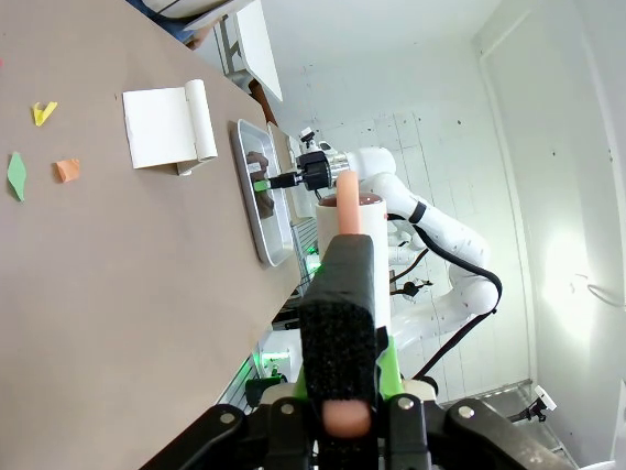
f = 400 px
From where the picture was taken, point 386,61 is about 3.770 metres away.
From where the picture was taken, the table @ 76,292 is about 0.317 metres away.
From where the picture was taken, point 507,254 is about 3.736 metres away.
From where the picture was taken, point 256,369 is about 1.081 metres away.
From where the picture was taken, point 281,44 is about 3.426 metres away.
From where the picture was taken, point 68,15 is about 0.343 metres away.
